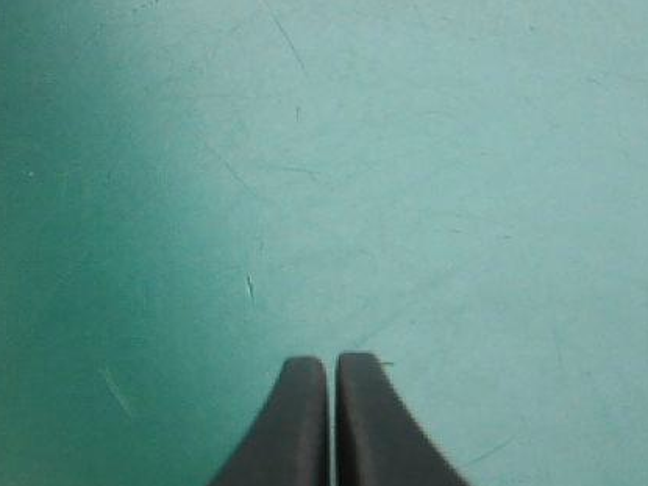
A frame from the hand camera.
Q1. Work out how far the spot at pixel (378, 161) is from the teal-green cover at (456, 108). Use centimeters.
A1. Around 3.7 centimeters.

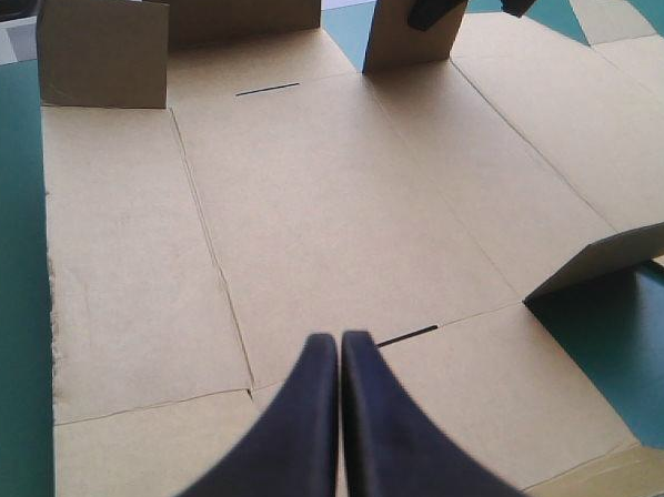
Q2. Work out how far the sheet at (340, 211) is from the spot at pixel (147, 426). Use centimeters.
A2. Around 21.1 centimeters.

